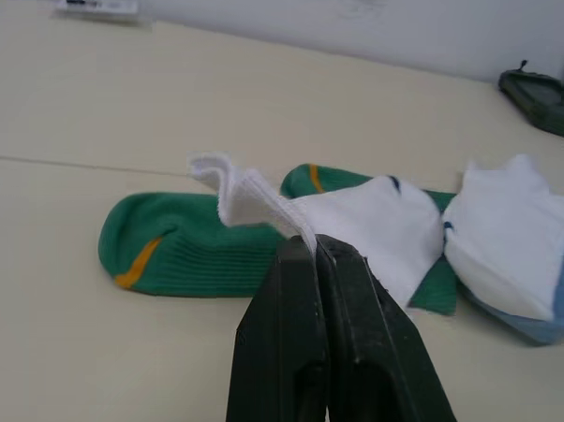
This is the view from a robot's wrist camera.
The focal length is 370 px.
Where in the image do you see a green sock, and how far from the camera (in meters)?
Answer: (178, 248), 0.197 meters
What is the distance between the camera and pixel (511, 235) (meters)?
Answer: 0.260 meters
what is distance of pixel (254, 185) to the camera
(in meters)
Answer: 0.095 meters
